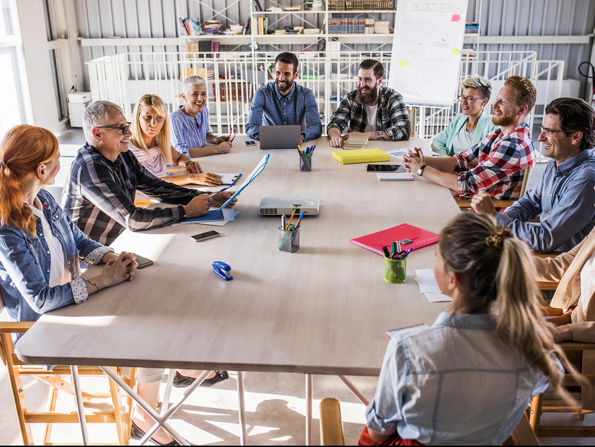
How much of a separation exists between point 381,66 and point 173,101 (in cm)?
418

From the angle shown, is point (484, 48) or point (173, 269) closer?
point (173, 269)

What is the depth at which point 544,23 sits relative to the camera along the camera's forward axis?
26.7ft

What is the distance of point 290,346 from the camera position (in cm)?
136

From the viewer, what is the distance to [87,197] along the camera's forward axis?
223 cm

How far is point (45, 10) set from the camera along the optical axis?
776 centimetres

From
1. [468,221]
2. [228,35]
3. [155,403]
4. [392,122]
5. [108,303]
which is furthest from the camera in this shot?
[228,35]

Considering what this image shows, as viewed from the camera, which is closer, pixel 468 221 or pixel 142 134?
pixel 468 221

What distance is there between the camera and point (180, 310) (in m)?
1.54

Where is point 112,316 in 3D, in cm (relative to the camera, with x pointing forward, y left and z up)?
(152, 55, -27)

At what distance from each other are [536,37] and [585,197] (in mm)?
7119

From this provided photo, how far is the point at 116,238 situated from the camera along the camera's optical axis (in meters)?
2.51

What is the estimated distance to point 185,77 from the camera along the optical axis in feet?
24.5

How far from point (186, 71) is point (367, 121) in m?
3.98

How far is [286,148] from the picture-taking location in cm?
359

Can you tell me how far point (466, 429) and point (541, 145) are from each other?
647 centimetres

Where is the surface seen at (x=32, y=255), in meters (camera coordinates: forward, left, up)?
(1.66, 0.85, -0.10)

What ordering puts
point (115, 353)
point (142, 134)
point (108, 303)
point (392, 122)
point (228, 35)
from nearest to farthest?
point (115, 353)
point (108, 303)
point (142, 134)
point (392, 122)
point (228, 35)

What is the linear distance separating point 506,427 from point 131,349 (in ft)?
3.04

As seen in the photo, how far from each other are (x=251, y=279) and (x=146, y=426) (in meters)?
0.88

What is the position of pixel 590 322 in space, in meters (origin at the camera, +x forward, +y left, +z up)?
(1.53, -0.87, -0.30)

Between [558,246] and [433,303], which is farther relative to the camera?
[558,246]

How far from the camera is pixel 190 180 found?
112 inches
